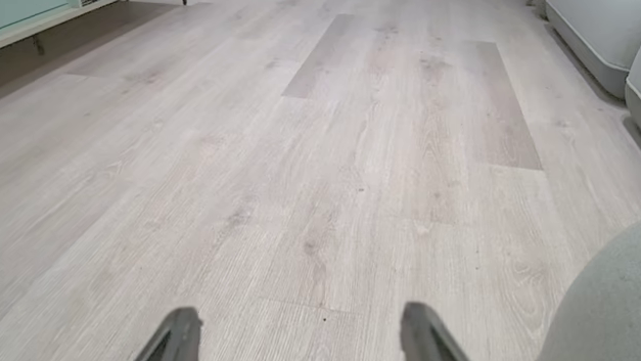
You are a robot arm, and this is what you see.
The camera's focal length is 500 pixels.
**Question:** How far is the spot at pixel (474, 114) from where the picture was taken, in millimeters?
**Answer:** Approximately 1623 mm.

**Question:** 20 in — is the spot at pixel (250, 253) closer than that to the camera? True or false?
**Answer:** False.

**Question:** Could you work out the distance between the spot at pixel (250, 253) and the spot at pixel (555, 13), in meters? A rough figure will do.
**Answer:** About 2.13 m, straight-line.

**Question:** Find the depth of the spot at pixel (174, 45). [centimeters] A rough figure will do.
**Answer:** Its depth is about 211 cm.

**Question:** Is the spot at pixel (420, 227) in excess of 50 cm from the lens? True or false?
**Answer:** True.

